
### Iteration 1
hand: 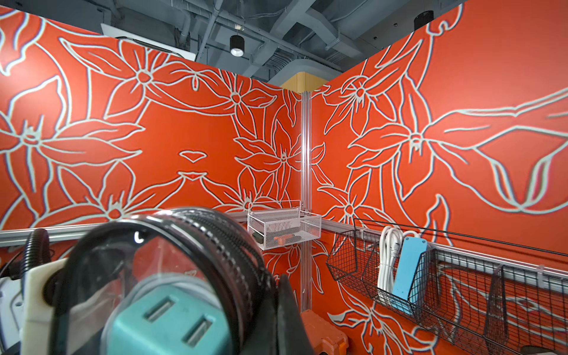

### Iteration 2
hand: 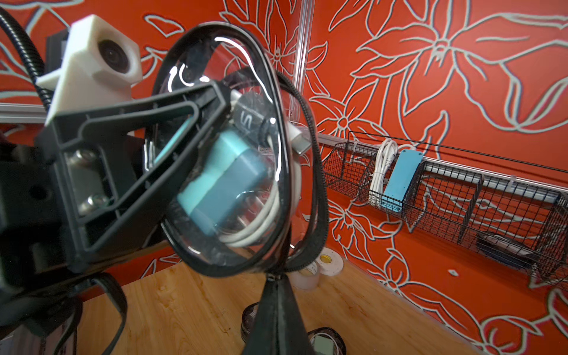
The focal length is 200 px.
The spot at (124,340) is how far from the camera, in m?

0.424 metres

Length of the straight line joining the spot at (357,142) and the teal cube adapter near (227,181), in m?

0.651 metres

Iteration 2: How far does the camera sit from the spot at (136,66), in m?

0.143 metres

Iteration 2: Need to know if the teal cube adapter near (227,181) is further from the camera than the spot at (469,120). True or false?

false

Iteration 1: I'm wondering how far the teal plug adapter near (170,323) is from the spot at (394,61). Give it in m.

0.739 metres

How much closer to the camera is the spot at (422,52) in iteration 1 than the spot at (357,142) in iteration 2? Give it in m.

0.137 metres

